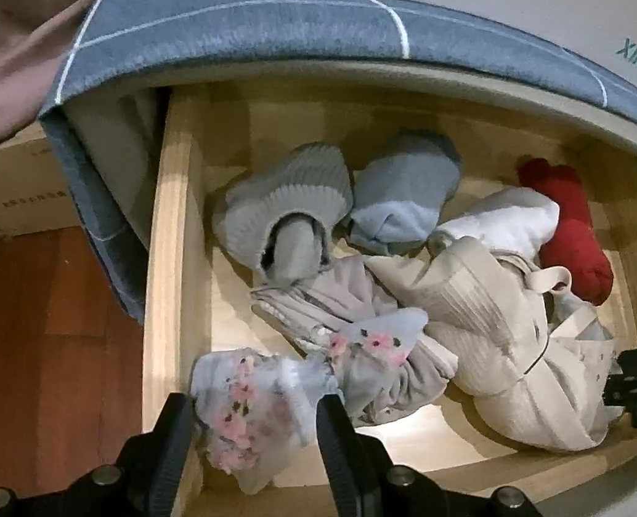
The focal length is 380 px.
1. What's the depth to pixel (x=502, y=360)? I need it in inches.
Depth: 7.0 in.
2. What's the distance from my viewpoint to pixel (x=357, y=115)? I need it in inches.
Maybe 11.8 in.
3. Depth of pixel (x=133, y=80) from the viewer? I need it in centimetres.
It's about 11.3 cm away.
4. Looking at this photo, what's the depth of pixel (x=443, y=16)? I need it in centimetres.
That's 13.7 cm.
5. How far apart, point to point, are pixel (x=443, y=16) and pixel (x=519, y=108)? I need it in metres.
About 0.052 m, straight-line.
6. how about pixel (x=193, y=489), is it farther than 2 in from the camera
Yep
